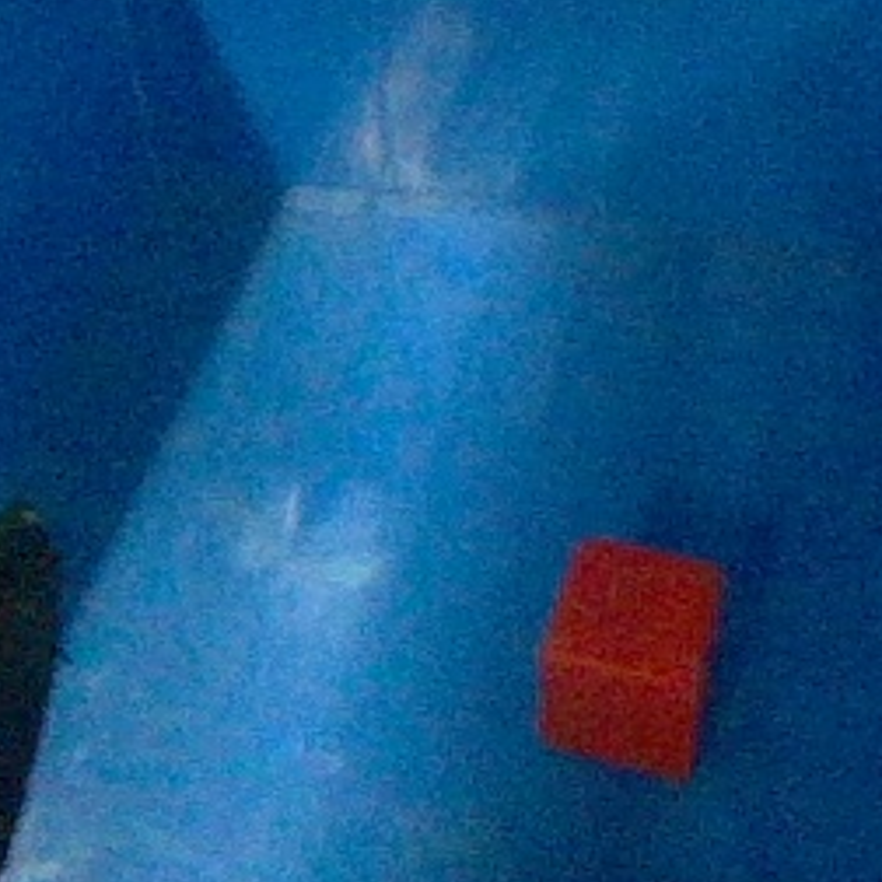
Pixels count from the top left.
Is the block more than 5 cm wide, edge to edge? (Y/N)
Answer: N
What's the overall length of the block? Roughly is fine.
Answer: 5 cm
Camera distance of the block? Roughly is fine.
Answer: 30 cm
